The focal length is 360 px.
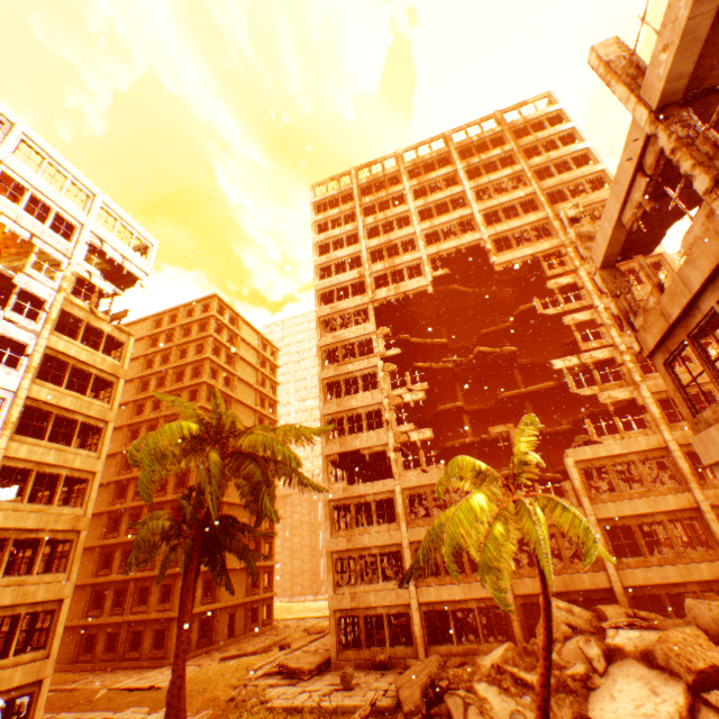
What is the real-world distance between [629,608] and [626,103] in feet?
64.1

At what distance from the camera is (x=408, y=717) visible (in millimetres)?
12125

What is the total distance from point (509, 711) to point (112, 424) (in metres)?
23.7

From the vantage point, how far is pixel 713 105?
291 inches

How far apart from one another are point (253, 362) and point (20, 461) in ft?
107

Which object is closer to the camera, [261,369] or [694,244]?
[694,244]

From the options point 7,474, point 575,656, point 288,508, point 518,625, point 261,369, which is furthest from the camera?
point 288,508

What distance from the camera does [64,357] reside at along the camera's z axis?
66.8ft

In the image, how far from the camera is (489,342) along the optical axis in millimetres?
32500

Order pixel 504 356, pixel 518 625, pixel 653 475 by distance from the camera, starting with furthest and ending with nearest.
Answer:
pixel 653 475, pixel 504 356, pixel 518 625

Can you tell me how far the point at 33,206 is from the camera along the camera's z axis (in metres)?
20.8

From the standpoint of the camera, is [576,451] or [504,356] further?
[504,356]

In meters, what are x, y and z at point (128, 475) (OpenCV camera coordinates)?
(-23.74, 11.96, 36.97)

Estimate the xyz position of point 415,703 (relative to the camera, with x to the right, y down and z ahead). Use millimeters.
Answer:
(1906, 11801, 12320)

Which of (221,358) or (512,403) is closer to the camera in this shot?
(512,403)

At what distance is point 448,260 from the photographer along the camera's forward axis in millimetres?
31312

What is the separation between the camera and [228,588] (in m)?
12.9

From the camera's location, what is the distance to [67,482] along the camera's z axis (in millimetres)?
20844

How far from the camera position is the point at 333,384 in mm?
30016

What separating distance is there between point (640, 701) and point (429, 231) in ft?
97.8

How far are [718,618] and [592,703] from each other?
5569mm

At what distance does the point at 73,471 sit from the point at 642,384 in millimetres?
32036

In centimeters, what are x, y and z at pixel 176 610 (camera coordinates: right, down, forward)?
(-1491, 2051, 2936)
